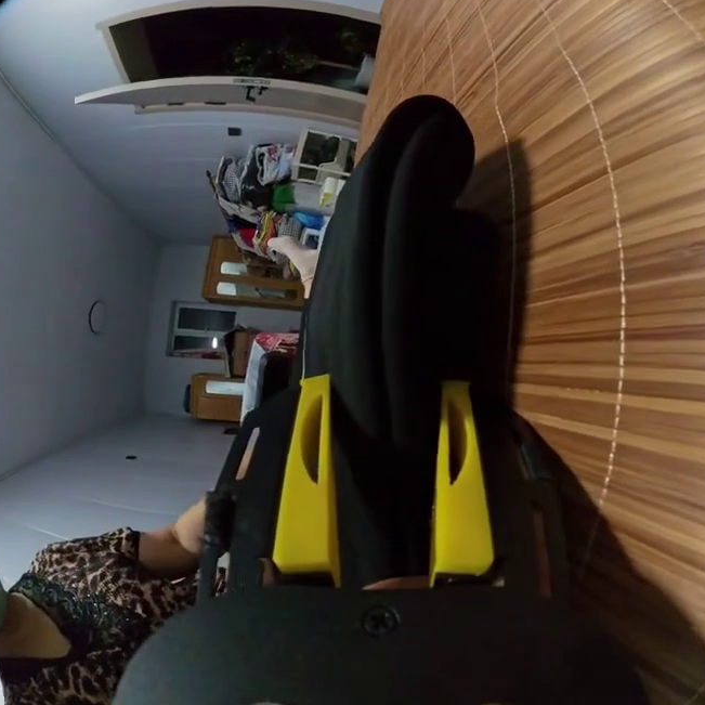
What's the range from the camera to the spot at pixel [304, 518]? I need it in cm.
The depth is 6.6 cm.
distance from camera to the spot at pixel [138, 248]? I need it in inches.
It's 173.3 in away.
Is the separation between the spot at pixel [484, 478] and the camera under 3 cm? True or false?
false
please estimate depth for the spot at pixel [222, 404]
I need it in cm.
Estimated at 455.1 cm.
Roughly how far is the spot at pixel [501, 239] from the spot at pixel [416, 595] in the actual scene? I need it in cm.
approx 15.8 cm
